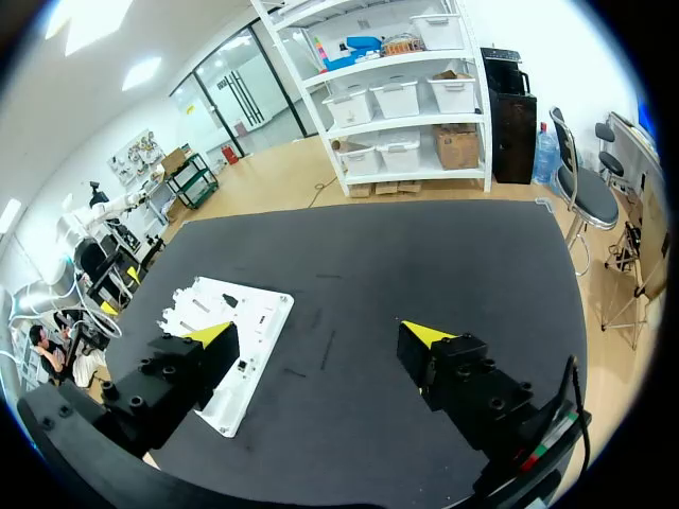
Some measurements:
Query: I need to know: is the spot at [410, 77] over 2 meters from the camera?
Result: No
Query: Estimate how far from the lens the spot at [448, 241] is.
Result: 31.8 centimeters
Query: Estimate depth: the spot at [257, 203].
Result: 219.2 centimeters
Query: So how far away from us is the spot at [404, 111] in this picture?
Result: 112.2 centimeters
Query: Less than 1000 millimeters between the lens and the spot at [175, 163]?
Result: No
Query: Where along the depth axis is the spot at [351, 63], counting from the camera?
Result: 105.8 centimeters
